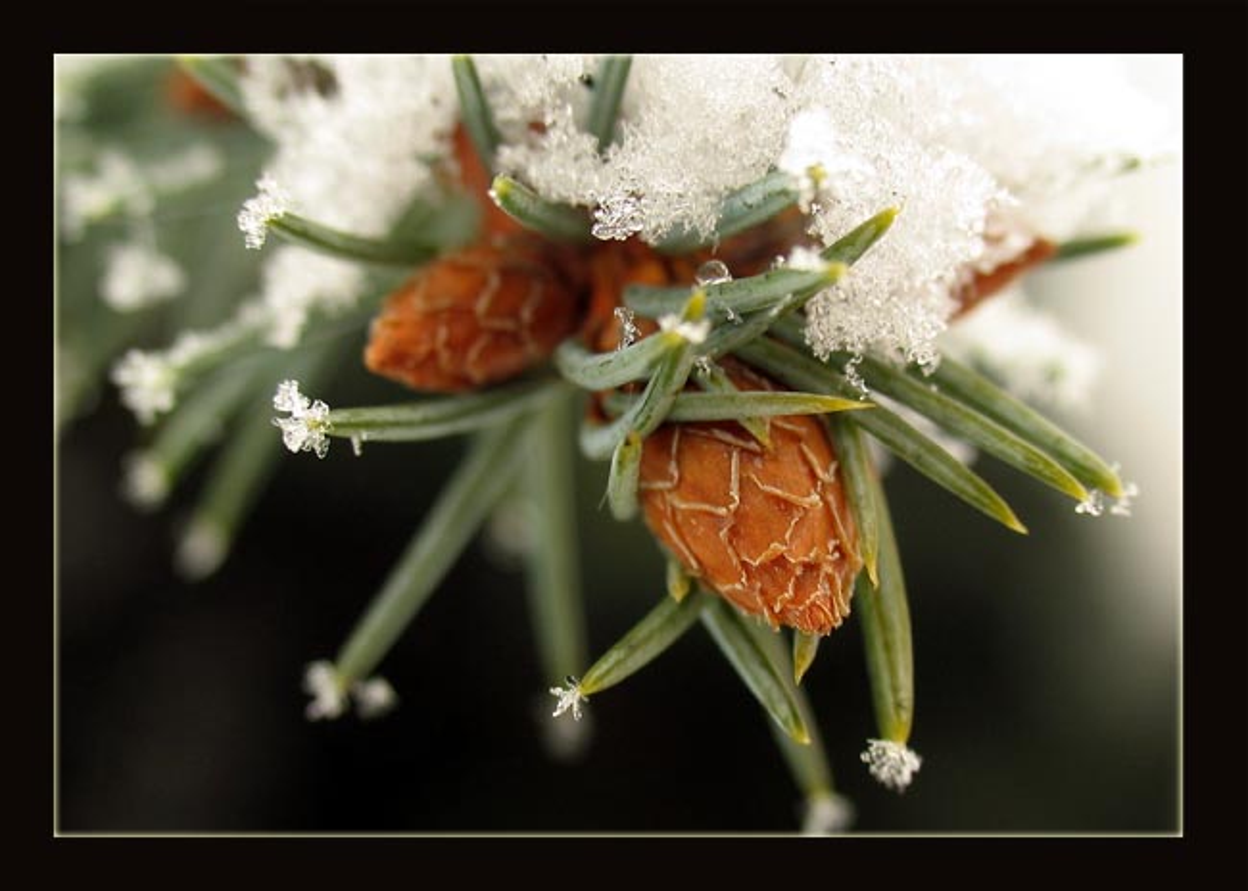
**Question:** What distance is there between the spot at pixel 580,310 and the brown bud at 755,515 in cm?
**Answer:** 2.3 centimetres

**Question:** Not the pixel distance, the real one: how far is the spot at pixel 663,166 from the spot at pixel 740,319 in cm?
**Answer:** 1.0 centimetres

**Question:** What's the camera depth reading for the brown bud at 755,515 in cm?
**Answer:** 9.0 centimetres

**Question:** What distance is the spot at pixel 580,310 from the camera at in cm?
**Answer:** 10.7 centimetres

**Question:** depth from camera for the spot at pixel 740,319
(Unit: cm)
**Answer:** 9.0 centimetres

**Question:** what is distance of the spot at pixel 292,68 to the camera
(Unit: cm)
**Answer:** 11.4 centimetres

